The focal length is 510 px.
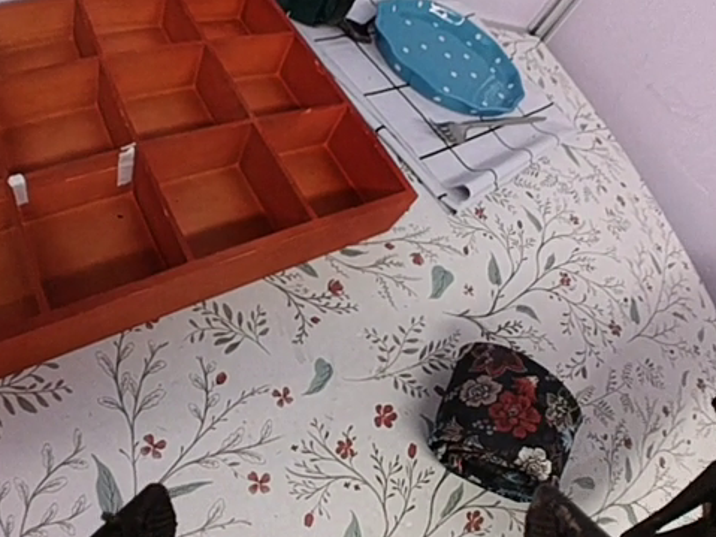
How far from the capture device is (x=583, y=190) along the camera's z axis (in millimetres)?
554

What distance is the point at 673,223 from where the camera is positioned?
67.1 centimetres

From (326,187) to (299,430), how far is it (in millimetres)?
185

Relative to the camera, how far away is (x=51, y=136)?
1.011 feet

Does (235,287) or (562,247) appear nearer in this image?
(235,287)

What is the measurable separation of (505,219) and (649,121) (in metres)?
0.412

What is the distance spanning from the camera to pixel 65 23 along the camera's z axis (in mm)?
332

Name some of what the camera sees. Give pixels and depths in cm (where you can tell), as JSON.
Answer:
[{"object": "orange compartment tray", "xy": [174, 292], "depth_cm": 26.8}, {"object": "rolled tie", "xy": [507, 415]}]

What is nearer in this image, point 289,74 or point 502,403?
point 502,403

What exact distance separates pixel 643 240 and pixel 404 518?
46.8cm

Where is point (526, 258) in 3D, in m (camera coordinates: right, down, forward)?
(0.155, -0.009, 0.452)

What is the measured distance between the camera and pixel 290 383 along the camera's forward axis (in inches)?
12.01

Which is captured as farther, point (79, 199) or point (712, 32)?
point (712, 32)

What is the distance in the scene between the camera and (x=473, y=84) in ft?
1.774

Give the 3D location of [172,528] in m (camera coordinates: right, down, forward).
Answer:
(-0.039, 0.055, 0.093)

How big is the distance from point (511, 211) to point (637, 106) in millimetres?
404

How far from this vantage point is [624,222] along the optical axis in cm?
56.5

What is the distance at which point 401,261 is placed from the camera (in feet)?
1.268
